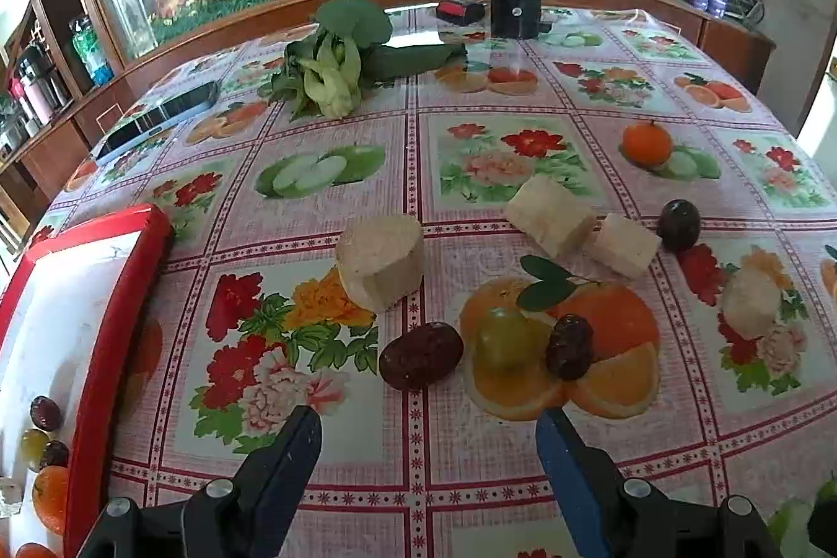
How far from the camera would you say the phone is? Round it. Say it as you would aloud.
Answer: thirty-two centimetres
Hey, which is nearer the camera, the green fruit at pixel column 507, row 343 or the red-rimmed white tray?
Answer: the green fruit
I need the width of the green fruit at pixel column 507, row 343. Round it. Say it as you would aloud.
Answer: two centimetres
